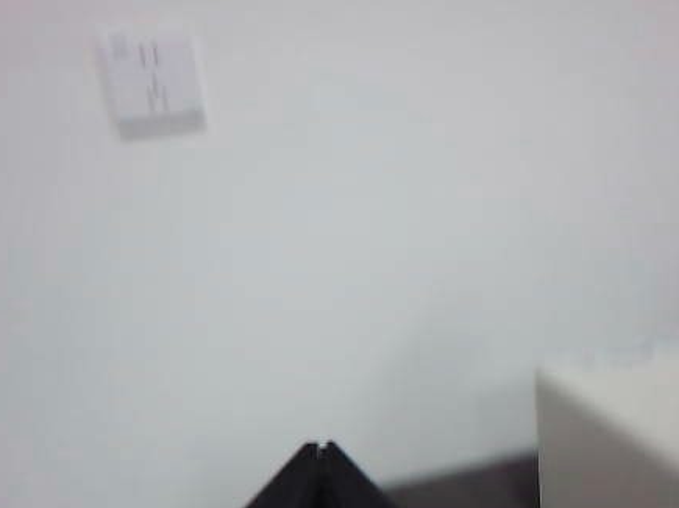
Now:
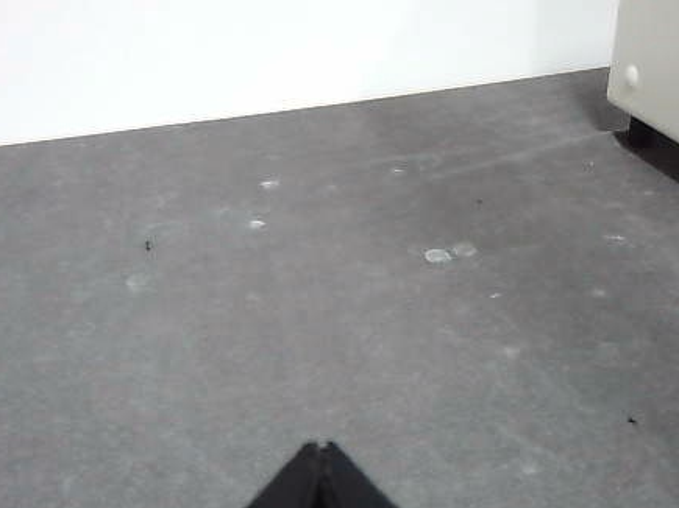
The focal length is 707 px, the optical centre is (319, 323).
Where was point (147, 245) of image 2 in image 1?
out of view
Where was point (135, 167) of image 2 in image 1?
out of view
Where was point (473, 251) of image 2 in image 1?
out of view
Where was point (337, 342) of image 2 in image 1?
out of view
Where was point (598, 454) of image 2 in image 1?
out of view
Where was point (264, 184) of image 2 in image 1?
out of view
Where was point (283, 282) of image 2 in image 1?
out of view
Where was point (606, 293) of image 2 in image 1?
out of view
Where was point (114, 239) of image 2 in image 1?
out of view
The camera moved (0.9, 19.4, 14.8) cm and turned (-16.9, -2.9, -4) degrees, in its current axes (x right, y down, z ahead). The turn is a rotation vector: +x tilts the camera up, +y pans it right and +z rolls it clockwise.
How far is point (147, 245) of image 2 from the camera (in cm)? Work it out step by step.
Match in image 1: out of view, so can't triangulate
Depth ≈ 48.0 cm
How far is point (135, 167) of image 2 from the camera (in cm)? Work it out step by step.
Match in image 1: out of view, so can't triangulate
Depth ≈ 61.0 cm
